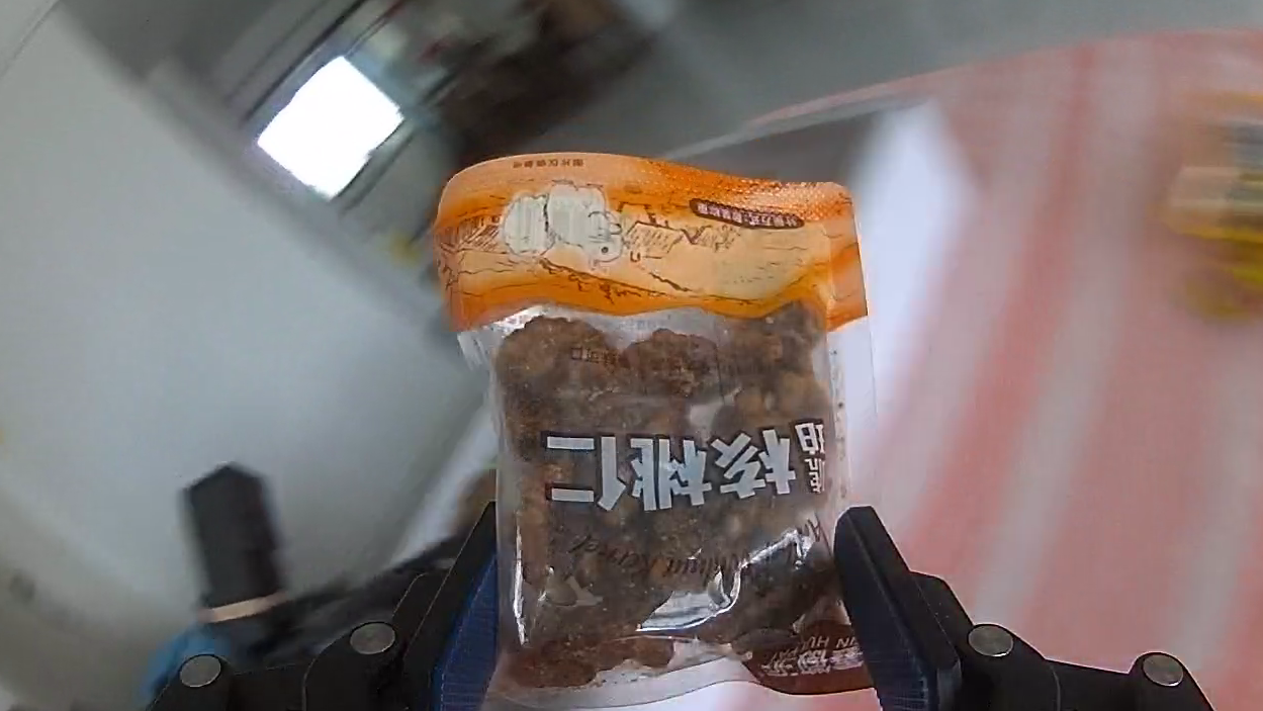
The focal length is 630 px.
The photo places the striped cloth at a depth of 23.7 cm.
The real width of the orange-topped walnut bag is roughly 6.0 cm.
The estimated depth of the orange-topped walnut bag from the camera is 10.6 cm.
